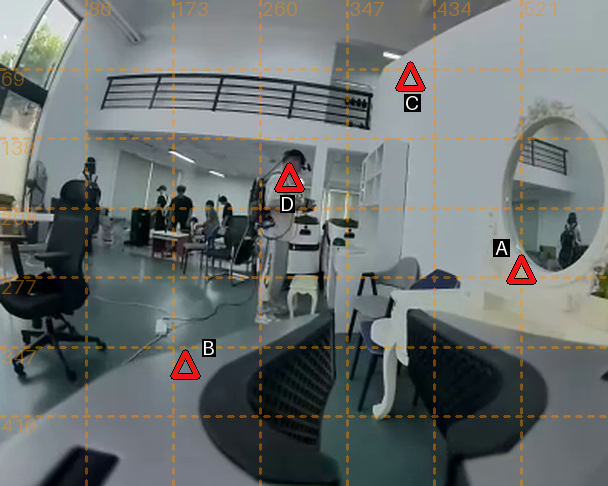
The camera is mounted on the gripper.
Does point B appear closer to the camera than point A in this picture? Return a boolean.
True

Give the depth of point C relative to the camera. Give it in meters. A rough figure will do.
1.9 meters

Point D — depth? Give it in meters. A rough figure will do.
2.2 meters

